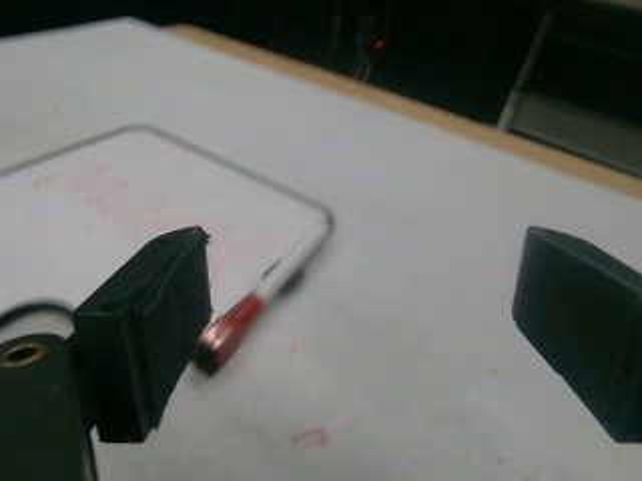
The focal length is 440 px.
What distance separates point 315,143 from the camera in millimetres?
384

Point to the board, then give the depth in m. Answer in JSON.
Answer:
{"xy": [135, 201], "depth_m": 0.283}

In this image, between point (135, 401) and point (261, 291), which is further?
point (261, 291)

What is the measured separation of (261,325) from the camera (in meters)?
0.22

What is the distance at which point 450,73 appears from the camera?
5.472ft

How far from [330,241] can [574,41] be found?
151.6cm

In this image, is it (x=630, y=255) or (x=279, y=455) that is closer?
(x=279, y=455)

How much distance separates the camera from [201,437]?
0.17 metres

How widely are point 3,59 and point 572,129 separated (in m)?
1.62

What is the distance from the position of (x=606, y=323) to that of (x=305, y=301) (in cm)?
17.6

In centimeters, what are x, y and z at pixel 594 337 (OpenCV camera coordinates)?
(4.8, 1.7, 7.6)

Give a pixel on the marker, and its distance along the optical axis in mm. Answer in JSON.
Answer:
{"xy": [265, 295], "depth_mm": 232}

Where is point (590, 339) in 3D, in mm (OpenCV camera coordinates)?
(48, 18, 76)

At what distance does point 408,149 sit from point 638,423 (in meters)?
0.35

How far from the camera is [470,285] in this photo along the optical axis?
26.7cm

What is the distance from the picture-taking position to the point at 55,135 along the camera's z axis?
34.0 cm

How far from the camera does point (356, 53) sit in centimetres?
190.8

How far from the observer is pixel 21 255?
0.23 m

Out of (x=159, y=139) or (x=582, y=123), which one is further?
(x=582, y=123)
